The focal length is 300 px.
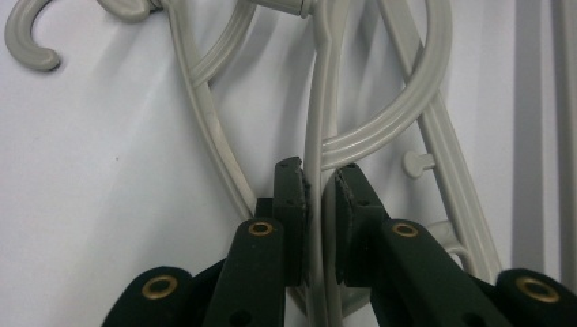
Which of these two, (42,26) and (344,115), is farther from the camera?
(42,26)

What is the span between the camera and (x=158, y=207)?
0.123 meters

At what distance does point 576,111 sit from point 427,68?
0.296 feet

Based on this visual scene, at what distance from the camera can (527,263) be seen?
0.353 ft

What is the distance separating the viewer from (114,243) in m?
0.119

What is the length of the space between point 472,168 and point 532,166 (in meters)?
0.024

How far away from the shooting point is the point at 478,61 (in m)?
0.138

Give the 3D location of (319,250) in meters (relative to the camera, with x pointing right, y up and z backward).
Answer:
(0.009, -0.024, -0.080)

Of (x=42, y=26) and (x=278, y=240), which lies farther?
(x=42, y=26)

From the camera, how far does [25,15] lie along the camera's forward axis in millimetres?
166

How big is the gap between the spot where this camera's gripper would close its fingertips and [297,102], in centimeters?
4.2

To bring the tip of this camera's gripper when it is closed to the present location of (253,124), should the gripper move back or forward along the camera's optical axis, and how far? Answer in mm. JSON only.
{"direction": "forward", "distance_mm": 21}

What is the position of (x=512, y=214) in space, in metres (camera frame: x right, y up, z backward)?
(0.088, -0.020, -0.114)

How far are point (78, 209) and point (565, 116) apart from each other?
0.701 feet

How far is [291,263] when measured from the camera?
74 mm

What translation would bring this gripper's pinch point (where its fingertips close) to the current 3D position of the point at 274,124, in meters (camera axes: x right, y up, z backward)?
(-0.017, 0.024, -0.021)

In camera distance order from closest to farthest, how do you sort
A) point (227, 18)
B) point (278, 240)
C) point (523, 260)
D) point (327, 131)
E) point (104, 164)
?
point (278, 240) < point (327, 131) < point (523, 260) < point (104, 164) < point (227, 18)

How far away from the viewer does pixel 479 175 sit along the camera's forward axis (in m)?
0.120

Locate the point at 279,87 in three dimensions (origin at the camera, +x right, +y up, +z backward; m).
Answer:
(-0.004, 0.036, -0.140)

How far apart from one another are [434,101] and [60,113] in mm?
165

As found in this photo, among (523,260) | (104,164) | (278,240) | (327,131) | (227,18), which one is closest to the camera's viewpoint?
(278,240)

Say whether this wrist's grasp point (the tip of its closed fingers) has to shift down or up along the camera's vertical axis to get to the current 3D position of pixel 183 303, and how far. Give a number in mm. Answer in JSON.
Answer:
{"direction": "down", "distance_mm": 18}

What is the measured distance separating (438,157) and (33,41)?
0.207 metres

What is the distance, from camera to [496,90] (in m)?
0.132

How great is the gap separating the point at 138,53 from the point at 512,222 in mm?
187

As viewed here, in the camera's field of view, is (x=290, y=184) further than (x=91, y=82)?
No

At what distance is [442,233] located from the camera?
0.085 meters
